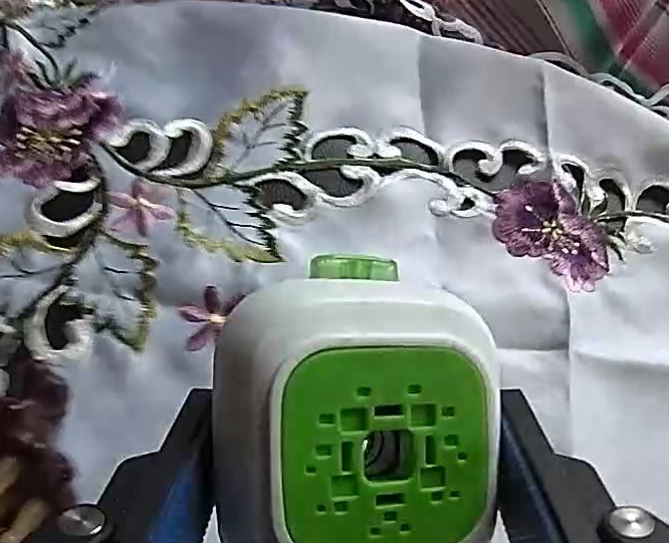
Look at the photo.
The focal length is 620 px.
depth to point 146,386 (cm)	21.0
distance between point 373,366 and point 501,443 (cm)	2.9
distance point 653,0 to point 146,386 (cm)	33.1
distance from camera to point 591,64 (cm)	31.2
